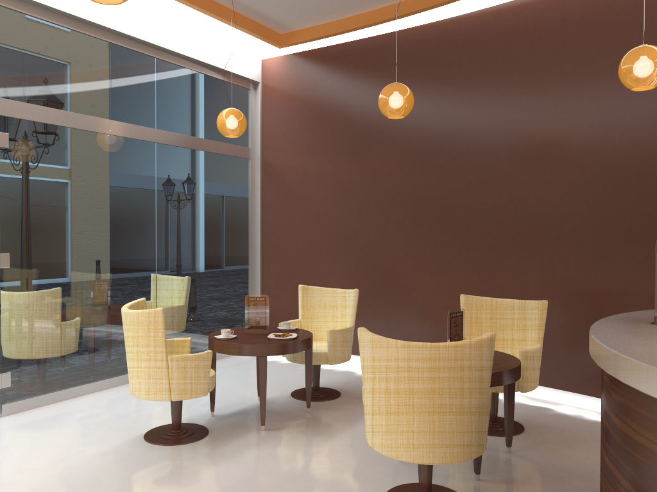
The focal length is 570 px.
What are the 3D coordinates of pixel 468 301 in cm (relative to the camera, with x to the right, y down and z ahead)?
(119, 47, 485)

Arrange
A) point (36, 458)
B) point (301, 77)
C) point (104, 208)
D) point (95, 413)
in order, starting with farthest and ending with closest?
1. point (301, 77)
2. point (104, 208)
3. point (95, 413)
4. point (36, 458)

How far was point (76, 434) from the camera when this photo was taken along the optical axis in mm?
4328

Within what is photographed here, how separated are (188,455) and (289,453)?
2.27 ft

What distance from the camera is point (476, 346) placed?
287cm

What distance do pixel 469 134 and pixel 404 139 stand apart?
769 mm

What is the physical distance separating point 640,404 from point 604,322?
0.83 m

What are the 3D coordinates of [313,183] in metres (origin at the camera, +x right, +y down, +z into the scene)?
(-0.19, -0.77, 7.00)

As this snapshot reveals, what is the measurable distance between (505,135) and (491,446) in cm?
299

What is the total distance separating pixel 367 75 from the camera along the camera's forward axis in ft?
21.5

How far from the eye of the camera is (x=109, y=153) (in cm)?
557

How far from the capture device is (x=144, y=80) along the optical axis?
5921mm

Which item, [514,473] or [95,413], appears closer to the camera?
[514,473]

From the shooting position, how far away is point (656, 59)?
3.62 meters

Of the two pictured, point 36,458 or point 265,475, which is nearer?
point 265,475

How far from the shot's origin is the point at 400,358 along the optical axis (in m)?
2.88

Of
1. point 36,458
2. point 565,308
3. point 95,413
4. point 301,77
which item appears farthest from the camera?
point 301,77

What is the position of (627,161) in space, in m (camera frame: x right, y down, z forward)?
(2.50, -0.71, 4.76)

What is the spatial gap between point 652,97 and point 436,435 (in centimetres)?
345

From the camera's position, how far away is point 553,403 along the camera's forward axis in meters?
5.15

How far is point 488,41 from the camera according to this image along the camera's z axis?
568cm

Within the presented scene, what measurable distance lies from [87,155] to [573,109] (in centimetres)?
449

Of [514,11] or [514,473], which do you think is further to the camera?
[514,11]
